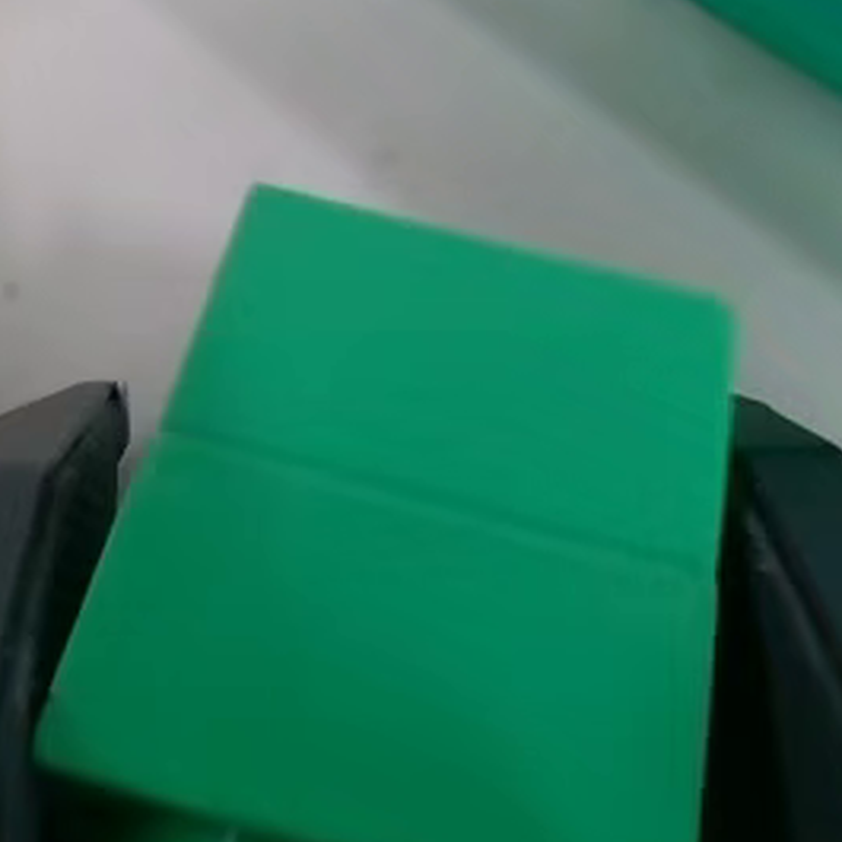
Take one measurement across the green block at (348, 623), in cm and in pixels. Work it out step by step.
Physical size ≈ 3.4 cm
Edge pixels: (102, 564), (707, 711)
Size in pixels = √((707 − 102)² + (711 − 564)²) = 623 px
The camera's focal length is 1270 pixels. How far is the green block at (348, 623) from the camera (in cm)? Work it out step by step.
Distance from the camera = focal length × physical size / size in pixels = 1270 × 3.4 / 623 = 6.9 cm
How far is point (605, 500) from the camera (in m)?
0.073
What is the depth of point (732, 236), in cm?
11.8
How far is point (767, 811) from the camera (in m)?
0.070
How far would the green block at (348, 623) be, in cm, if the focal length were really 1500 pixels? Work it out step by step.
Distance from the camera = focal length × physical size / size in pixels = 1500 × 3.4 / 623 = 8.2 cm
